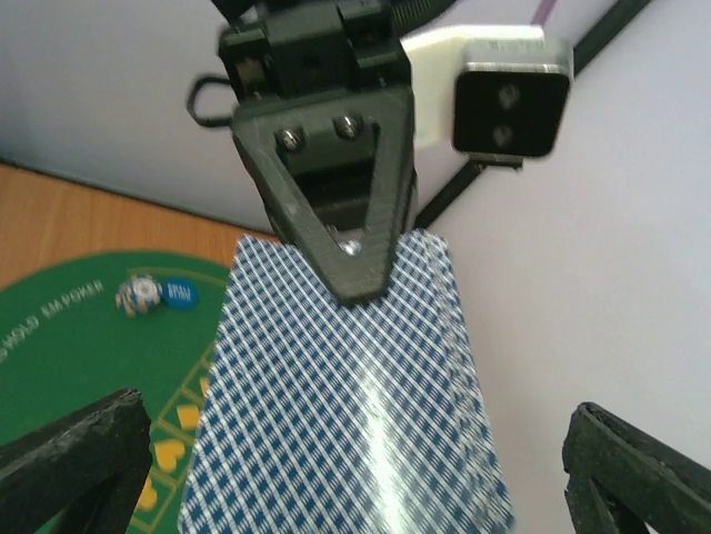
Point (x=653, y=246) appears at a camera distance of 551 mm.
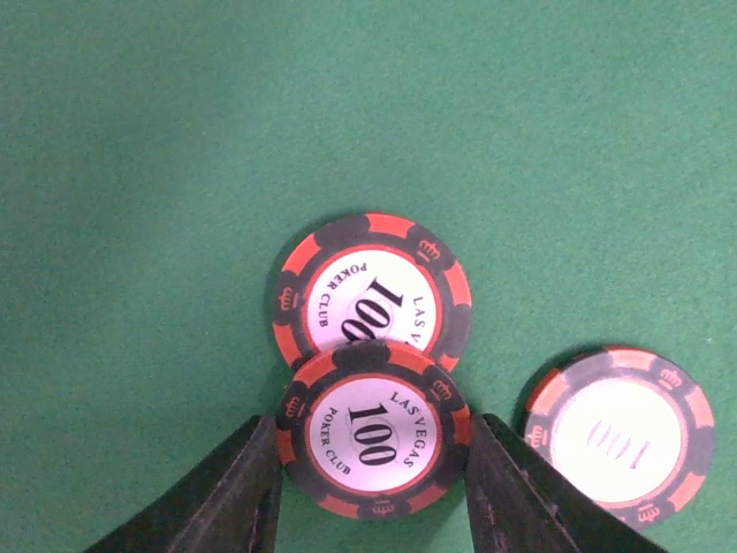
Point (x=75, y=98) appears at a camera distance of 90 mm.
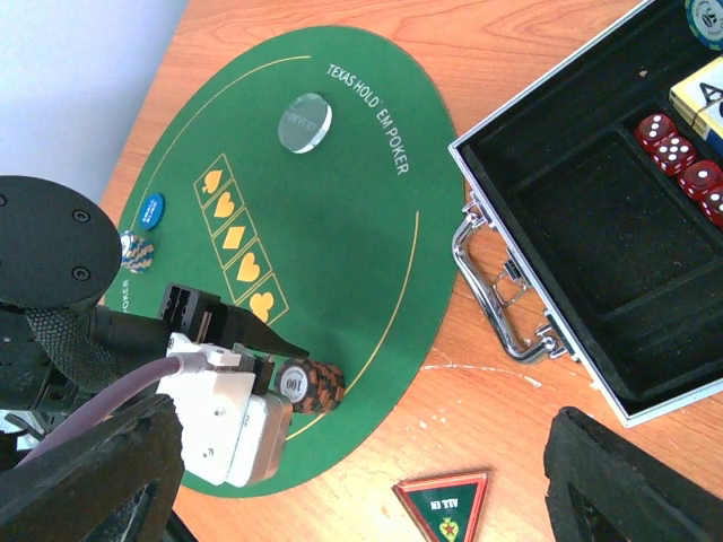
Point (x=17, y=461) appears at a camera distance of 439 mm.
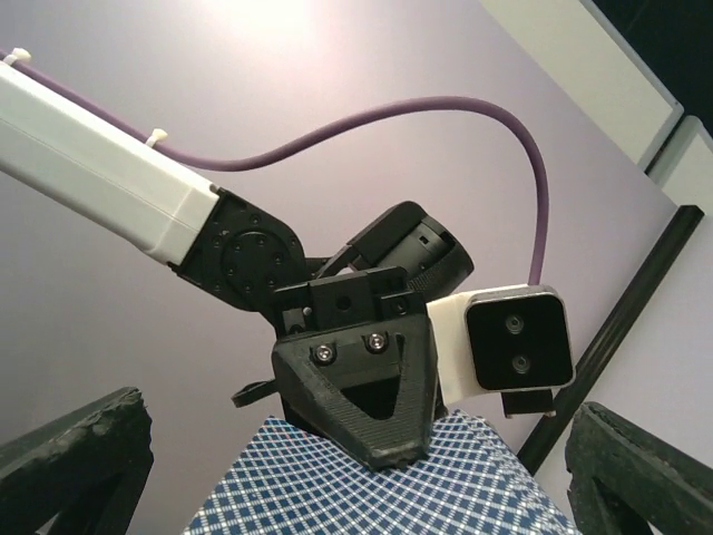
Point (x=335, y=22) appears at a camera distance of 641 mm.
